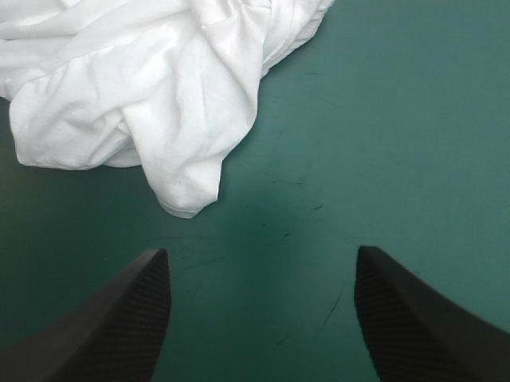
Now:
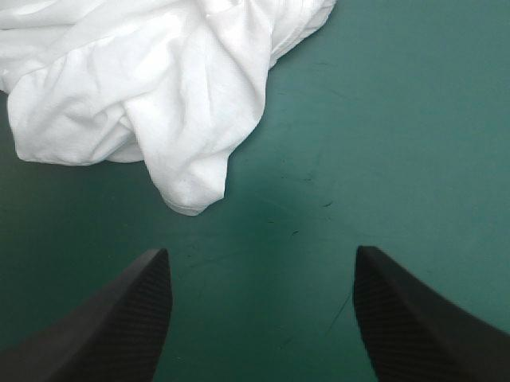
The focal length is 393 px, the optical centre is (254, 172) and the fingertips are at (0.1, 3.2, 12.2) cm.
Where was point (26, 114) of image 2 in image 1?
[27, 120]
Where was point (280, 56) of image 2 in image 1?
[272, 66]
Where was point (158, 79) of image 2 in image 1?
[155, 87]
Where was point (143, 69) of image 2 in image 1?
[140, 77]
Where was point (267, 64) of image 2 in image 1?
[259, 72]
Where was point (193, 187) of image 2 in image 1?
[188, 189]
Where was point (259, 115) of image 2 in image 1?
[252, 121]
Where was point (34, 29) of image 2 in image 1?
[37, 39]
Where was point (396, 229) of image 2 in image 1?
[384, 231]
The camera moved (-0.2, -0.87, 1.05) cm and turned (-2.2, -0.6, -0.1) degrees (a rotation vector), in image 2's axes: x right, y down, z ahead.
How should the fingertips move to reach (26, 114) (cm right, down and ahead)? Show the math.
Match in image 1: (27, 120)
Lens distortion: small
Corrected for the turn = (27, 120) rotated by (2.2, 0.6, 0.1) degrees = (31, 105)
Parallax in y = 105 - 114 = -9 px, too small to triangulate
Depth by eye: about 26.7 cm
Right of the camera: about -15.3 cm
Down from the camera: about -3.9 cm
From the fingertips = (right, down, depth) - fingertips = (-15.3, -3.9, 26.7) - (0.1, 3.2, 12.2) = (-15.4, -7.1, 14.5) cm
If I closed now, would that point be between the fingertips? no
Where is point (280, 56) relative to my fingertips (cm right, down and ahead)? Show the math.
Match in image 1: (272, 66)
Lens distortion: small
Corrected for the turn = (272, 66) rotated by (2.2, 0.6, 0.1) degrees = (277, 50)
Parallax in y = 50 - 56 = -6 px, too small to triangulate
Depth by eye: about 29.4 cm
Right of the camera = (x - centre x) * depth / focal length = (280 - 254) * 29.4 / 393 = 1.9 cm
Down from the camera = (y - centre y) * depth / focal length = (56 - 172) * 29.4 / 393 = -8.7 cm
From the fingertips = (right, down, depth) - fingertips = (1.9, -8.7, 29.4) - (0.1, 3.2, 12.2) = (1.8, -11.9, 17.2) cm
If I closed now, would that point be between the fingertips? no
